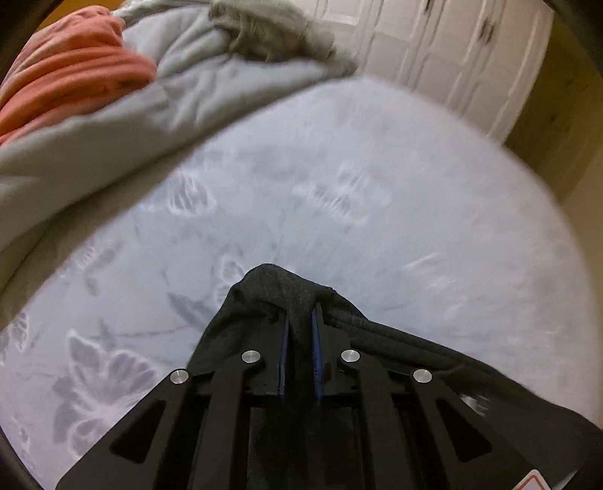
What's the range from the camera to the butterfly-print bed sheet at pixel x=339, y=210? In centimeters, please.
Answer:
I'd estimate 27.2 centimeters.
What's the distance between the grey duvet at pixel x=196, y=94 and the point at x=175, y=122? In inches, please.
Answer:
About 4.5 inches apart.
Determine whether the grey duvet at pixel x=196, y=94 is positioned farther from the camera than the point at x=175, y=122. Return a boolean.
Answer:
True
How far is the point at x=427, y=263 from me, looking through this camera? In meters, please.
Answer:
Somewhere near 0.246 meters.
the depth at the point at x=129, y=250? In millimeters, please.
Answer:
The point at x=129, y=250 sits about 193 millimeters away.
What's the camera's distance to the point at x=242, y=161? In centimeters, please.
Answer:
30.0 centimeters, roughly.
